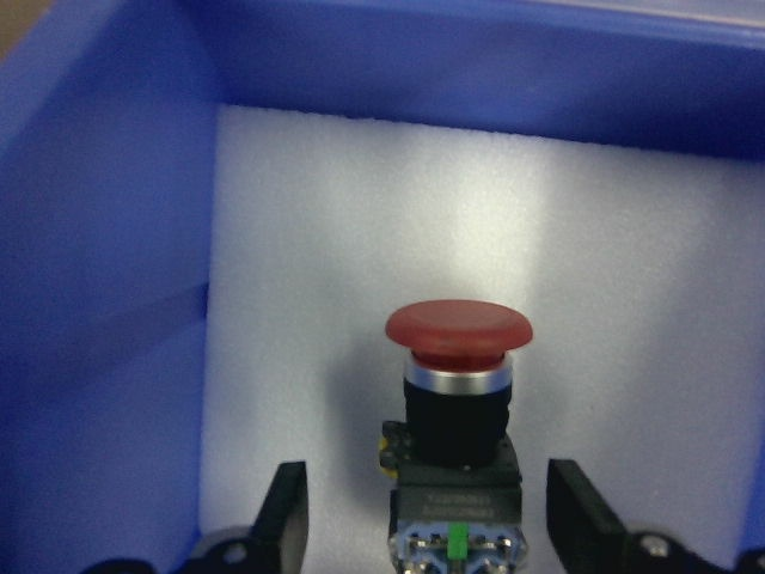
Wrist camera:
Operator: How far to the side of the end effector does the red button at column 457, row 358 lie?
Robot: right by 0.7 cm
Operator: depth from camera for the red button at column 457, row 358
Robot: approx. 14.0 cm
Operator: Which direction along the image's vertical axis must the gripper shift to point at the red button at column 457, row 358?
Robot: up
